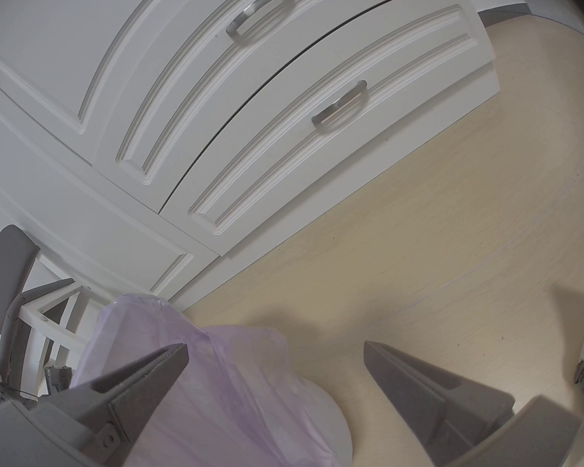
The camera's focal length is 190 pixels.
Distance, the spot at pixel (x=308, y=128) to the spot at pixel (x=204, y=176)?
1: 20.1 cm
2: 11.5 cm
1
Guess how far the spot at pixel (x=308, y=128) is from the lens.
1: 16.1 cm
2: 8.7 cm
3: 55.1 cm
4: 29.8 cm
4
Tell me how far into the scene the spot at pixel (x=320, y=248) sits, measured from the camera.
1: 58.1 cm
2: 36.6 cm
2
